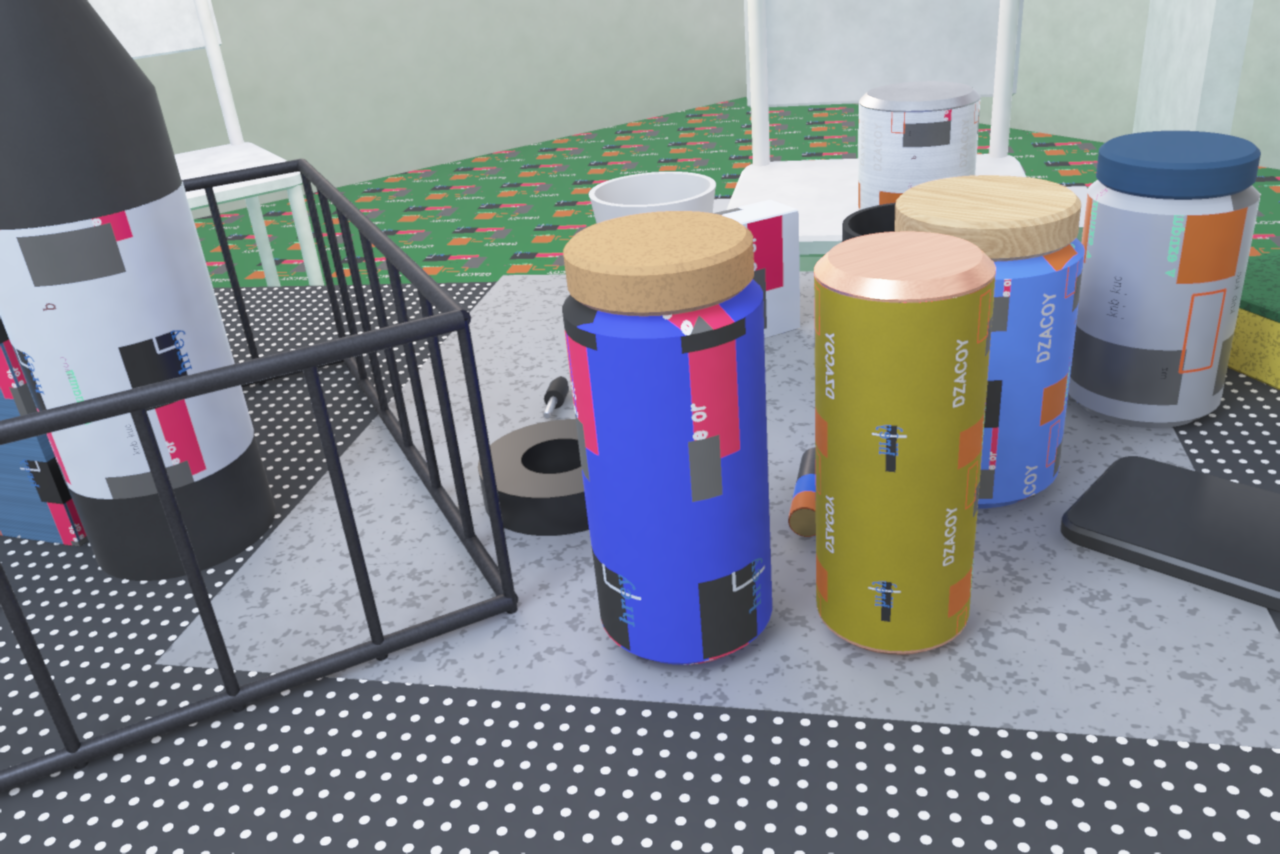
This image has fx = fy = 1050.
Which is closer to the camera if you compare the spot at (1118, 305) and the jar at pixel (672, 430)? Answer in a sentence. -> When the spot at (1118, 305) and the jar at pixel (672, 430) are compared by distance to the camera, the closer is the jar at pixel (672, 430).
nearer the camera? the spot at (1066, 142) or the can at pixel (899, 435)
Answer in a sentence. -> Between the spot at (1066, 142) and the can at pixel (899, 435), the one that comes first in depth is the can at pixel (899, 435).
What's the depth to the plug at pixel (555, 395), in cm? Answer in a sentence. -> Along the camera's viewing axis, the plug at pixel (555, 395) is 54.2cm out.
